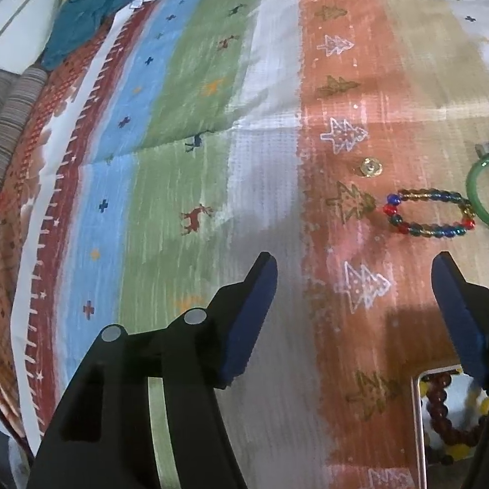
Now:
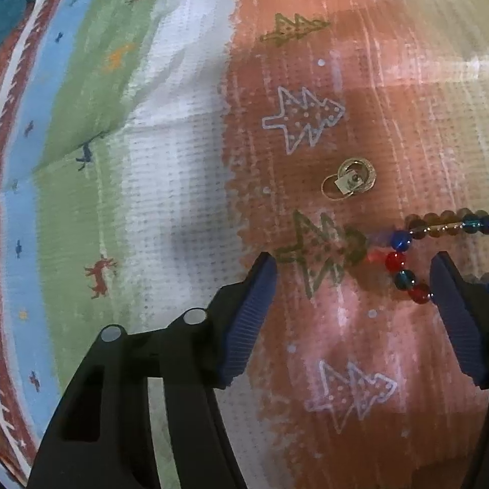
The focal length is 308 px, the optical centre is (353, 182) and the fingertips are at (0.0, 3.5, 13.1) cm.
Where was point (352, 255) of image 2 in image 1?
[367, 207]
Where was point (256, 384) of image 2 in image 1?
[306, 271]
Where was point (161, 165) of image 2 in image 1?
[256, 151]
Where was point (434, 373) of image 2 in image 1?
[413, 279]
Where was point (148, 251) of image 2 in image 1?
[242, 199]
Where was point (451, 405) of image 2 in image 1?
[425, 305]
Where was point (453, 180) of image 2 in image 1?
[426, 172]
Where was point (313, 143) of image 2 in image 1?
[349, 149]
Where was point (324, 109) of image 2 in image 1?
[356, 132]
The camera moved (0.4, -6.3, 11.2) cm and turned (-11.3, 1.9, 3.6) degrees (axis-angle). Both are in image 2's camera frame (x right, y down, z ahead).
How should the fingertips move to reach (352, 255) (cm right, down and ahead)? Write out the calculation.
Same point in image 1: (367, 207)
Lens distortion: small
With the camera's turn undone = (367, 207) rotated by (11.3, -1.9, -3.6) degrees = (356, 145)
Disparity in y = 145 - 255 = -110 px
Pixels from centre = 145 - 182 = -37 px
Depth = (focal length * move down - pixels from centre * move ahead) / disparity = (308 * (-6.3) - (-37) * 11.2) / (-110) = (-1940.4 - (-414.4)) / (-110) = -1526 / (-110) = 13.9 cm
Right of the camera = (x - centre x) * depth / focal length = (352 - 353) * 13.9 / 308 = 0.0 cm
Down from the camera = (y - centre y) * depth / focal length = (255 - 182) * 13.9 / 308 = 3.3 cm
From the fingertips = (right, down, depth) - fingertips = (0.0, 3.3, 13.9) - (0.0, 3.5, 13.1) = (0.0, -0.2, 0.8) cm
Is that point where the fingertips would close? maybe
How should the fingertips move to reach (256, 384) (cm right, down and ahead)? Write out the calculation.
Same point in image 1: (306, 271)
Lens distortion: too large to triangulate
Depth ~ 11.1 cm
Right of the camera ~ -4.4 cm
Down from the camera ~ 9.1 cm
From the fingertips = (right, down, depth) - fingertips = (-4.4, 9.1, 11.1) - (0.0, 3.5, 13.1) = (-4.4, 5.6, -2.0) cm
Is that point where the fingertips would close? no
